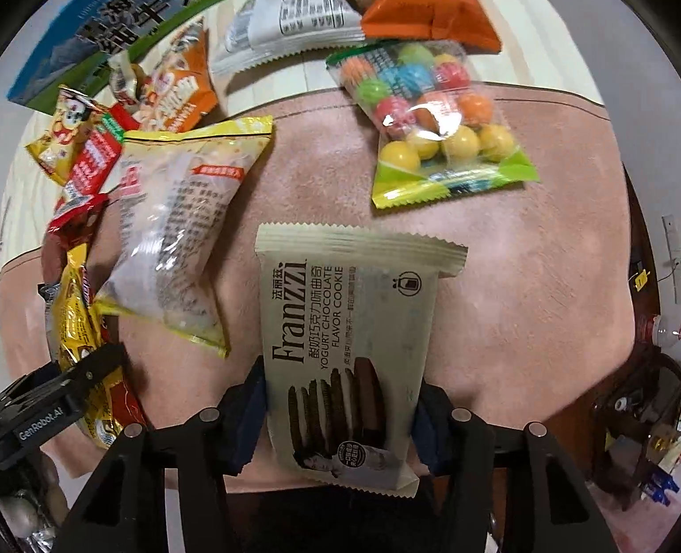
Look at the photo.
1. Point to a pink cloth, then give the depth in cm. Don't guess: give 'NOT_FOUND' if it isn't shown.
x=534, y=300, 12.4 cm
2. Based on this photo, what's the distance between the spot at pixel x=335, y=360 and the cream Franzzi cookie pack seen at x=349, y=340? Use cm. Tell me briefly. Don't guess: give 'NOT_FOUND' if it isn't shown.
Approximately 0.9 cm.
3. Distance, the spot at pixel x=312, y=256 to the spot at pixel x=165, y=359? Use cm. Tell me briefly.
13.5 cm
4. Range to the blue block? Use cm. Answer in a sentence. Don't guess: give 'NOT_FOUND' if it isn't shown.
NOT_FOUND
